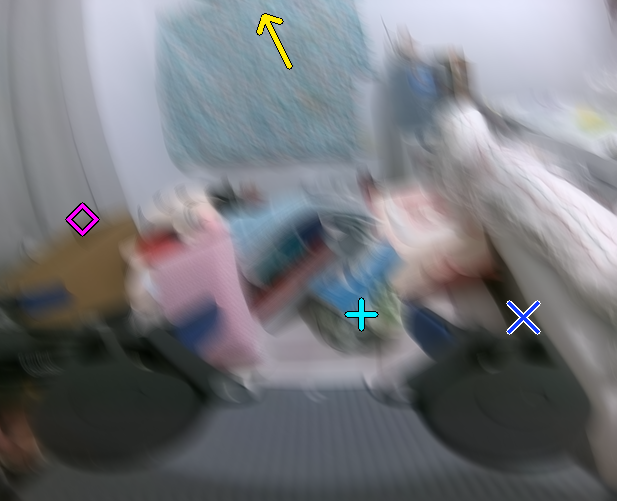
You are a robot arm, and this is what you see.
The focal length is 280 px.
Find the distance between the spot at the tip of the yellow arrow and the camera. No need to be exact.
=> 130 centimetres
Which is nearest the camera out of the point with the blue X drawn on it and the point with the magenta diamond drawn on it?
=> the point with the blue X drawn on it
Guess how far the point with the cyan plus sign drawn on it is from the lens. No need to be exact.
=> 22 centimetres
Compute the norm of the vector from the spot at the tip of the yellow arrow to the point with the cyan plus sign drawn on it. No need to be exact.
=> 178 centimetres
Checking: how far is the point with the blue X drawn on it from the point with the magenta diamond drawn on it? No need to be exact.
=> 186 centimetres
